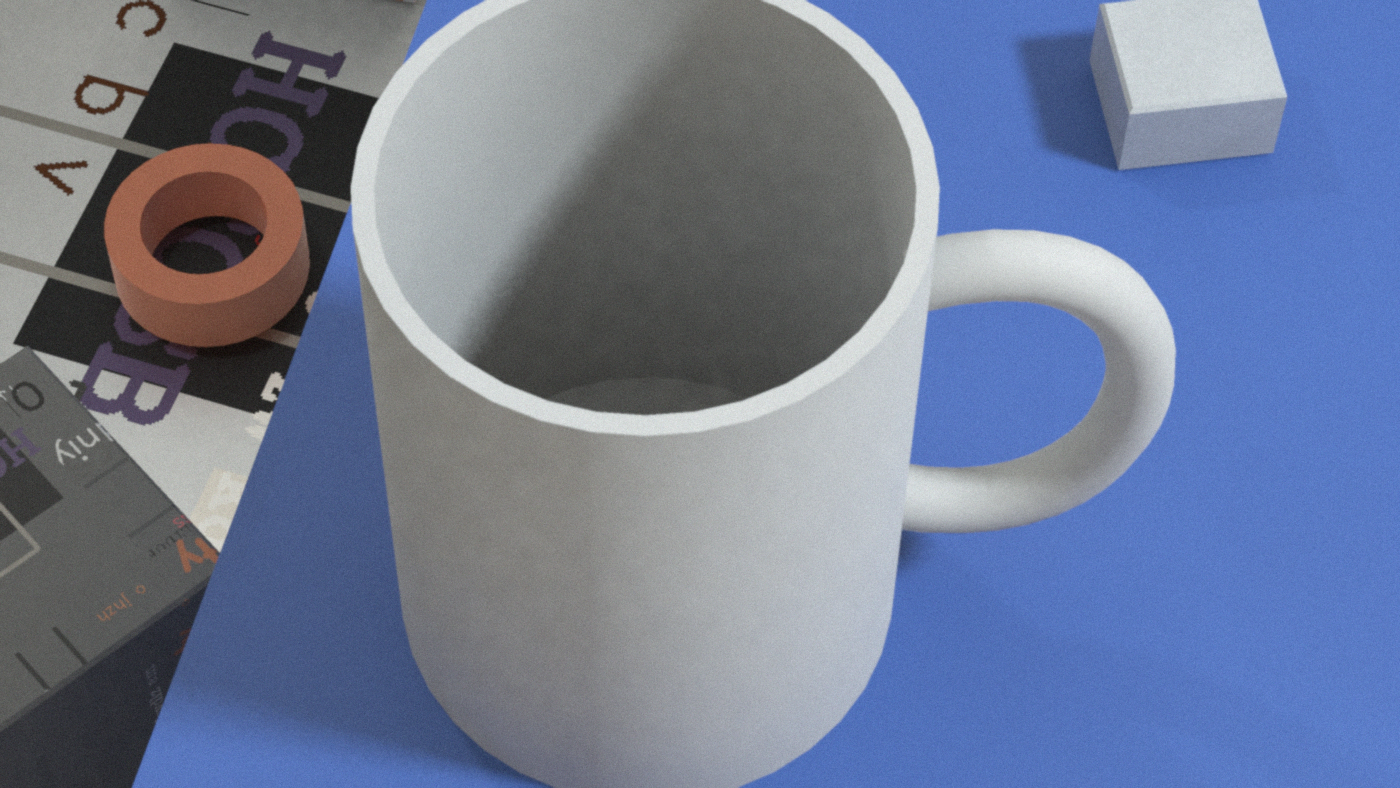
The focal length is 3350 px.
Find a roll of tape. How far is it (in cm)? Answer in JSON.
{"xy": [192, 196], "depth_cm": 85.9}
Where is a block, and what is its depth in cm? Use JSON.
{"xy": [1186, 80], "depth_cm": 55.9}
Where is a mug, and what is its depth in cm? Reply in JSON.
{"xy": [671, 288], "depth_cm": 51.9}
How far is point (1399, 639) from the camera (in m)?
0.520
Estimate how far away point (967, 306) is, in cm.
55.3
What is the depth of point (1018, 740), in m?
0.510
